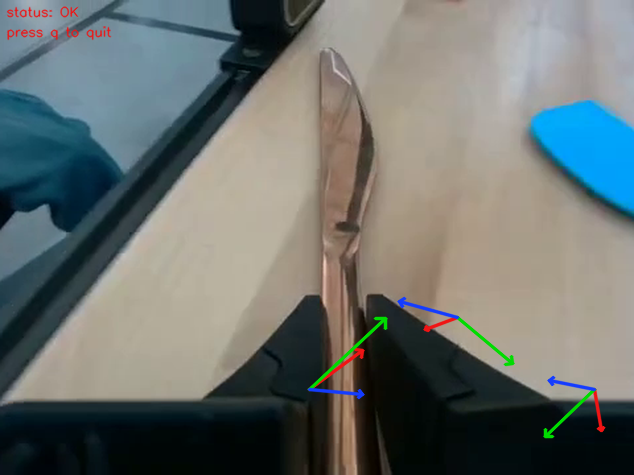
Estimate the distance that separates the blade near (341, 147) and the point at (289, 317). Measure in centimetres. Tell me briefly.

roughly 7.0 centimeters

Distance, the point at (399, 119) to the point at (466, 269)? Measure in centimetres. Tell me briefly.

Close to 6.0 centimeters.

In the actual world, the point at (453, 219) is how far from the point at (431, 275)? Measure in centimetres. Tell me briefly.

Somewhere around 2.1 centimeters.

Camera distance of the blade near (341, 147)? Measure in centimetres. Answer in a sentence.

The camera is 14.2 centimeters from the blade near (341, 147).

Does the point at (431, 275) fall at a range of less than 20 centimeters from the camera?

yes

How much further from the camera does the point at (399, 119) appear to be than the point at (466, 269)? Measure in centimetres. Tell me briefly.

Roughly 3.1 centimeters farther from the camera.

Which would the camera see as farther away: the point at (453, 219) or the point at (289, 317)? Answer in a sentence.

I think the point at (453, 219).

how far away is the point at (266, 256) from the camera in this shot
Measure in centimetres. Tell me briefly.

Depth: 11.8 centimeters.

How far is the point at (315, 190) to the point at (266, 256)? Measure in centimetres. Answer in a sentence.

They're about 2.9 centimeters apart.

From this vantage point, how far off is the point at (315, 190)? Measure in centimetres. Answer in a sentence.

It's about 13.5 centimeters away.

